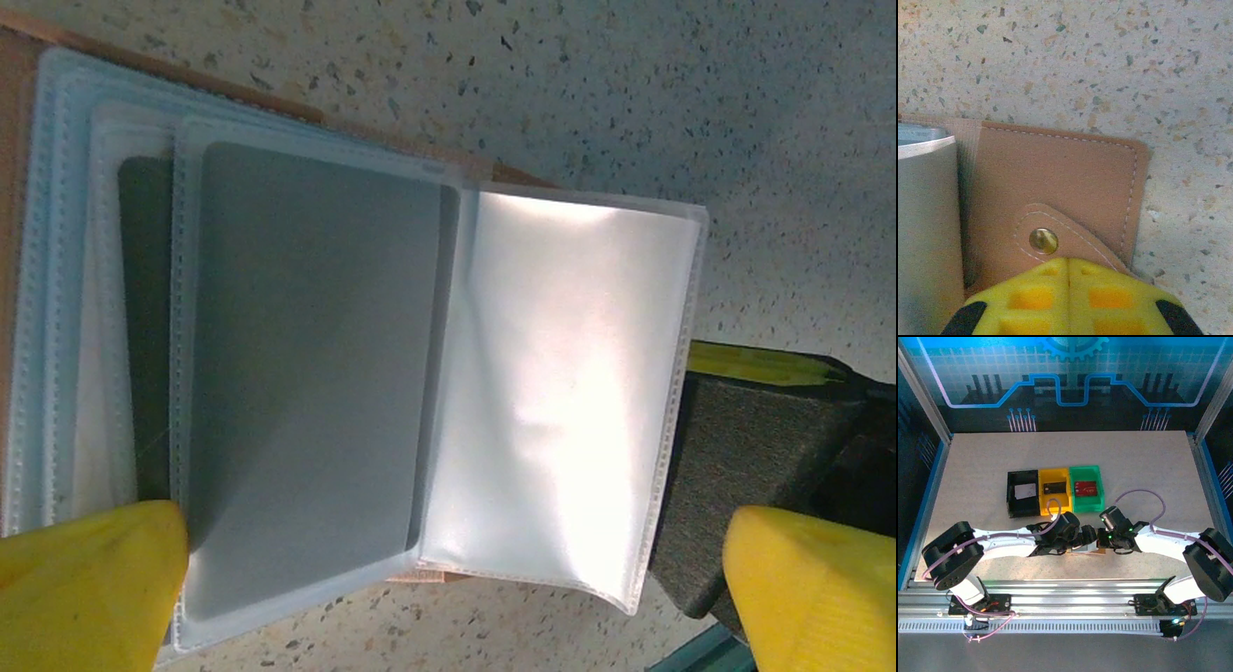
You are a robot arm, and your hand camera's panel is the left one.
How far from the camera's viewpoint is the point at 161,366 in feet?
0.288

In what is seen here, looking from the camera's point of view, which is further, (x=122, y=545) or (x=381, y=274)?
(x=381, y=274)

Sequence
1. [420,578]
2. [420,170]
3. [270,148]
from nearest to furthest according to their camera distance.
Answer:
[270,148], [420,170], [420,578]

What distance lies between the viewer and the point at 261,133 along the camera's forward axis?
0.294 ft

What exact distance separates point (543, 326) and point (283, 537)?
0.067 m

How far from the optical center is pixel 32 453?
0.080 m

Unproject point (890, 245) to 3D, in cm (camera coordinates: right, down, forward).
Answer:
(27.1, -5.5, 33.0)

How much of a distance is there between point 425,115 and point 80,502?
100mm

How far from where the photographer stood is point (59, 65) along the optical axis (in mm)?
78

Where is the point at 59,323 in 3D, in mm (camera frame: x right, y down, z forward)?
(-57, -2, 79)

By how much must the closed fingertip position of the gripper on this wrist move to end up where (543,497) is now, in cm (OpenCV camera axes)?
(2.0, 0.2, 2.9)

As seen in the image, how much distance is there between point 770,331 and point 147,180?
0.260 metres

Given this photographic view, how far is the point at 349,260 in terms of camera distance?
103 millimetres

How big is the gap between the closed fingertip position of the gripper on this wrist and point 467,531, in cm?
3.7

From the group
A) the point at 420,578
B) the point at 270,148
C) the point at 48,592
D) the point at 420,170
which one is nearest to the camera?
the point at 48,592

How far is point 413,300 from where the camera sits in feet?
0.375

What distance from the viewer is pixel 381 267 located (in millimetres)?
108

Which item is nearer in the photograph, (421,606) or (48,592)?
(48,592)

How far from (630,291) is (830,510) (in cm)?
6.2

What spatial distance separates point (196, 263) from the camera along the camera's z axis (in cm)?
8.8

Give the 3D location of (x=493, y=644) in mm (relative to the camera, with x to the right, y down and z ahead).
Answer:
(14, 98, 171)

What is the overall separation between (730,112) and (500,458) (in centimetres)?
16.1

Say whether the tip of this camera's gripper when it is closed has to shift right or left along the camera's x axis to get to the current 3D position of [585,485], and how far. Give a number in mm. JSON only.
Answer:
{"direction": "right", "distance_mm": 28}

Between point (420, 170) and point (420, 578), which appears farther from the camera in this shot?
point (420, 578)

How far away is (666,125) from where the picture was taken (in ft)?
0.578

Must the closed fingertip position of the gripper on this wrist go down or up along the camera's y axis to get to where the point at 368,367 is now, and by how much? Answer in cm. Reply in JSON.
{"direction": "up", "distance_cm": 2.8}
